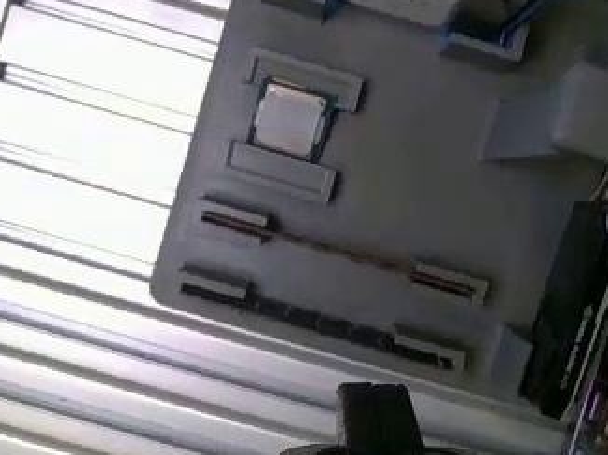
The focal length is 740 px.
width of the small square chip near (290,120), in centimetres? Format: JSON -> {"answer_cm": 3.6}
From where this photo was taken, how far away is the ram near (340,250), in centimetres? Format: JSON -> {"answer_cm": 36.7}
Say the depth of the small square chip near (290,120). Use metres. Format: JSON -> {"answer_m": 0.361}
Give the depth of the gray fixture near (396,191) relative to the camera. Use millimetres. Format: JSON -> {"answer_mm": 370}
